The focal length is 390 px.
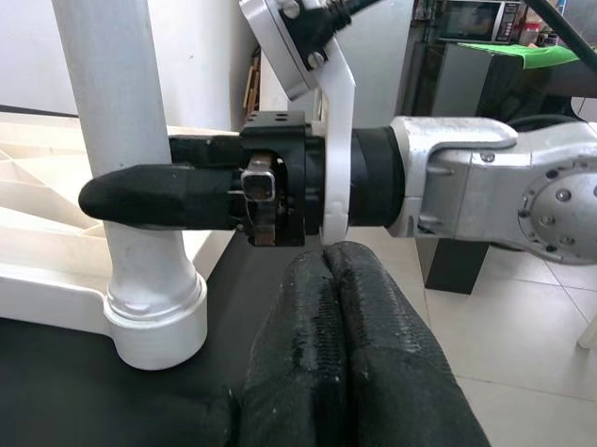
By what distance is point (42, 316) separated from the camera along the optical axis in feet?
0.885

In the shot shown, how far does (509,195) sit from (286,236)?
0.337 ft

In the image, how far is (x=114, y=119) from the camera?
0.183 m

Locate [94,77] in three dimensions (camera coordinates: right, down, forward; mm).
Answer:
(-95, -68, 179)

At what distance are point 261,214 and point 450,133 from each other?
0.091 metres

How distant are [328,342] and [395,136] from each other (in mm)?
136

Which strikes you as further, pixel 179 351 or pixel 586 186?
pixel 179 351

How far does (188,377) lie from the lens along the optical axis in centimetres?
24.5

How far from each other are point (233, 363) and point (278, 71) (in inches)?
7.42

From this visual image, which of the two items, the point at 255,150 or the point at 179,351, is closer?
the point at 255,150

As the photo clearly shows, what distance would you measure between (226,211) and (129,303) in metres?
0.106

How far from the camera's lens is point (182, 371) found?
9.82 inches

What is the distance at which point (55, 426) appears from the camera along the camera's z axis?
21.0 cm

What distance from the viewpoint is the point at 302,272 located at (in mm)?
80

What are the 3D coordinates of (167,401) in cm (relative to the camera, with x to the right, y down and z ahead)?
(-7.8, 10.6, 23.0)

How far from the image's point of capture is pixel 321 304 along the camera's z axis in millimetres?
69

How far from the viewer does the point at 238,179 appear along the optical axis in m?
0.167

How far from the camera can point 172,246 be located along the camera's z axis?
0.225 meters

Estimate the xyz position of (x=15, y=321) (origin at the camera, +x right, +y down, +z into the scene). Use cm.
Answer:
(-20.2, 7.0, 27.6)

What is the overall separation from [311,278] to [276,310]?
0.033 ft

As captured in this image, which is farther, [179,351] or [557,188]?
[179,351]
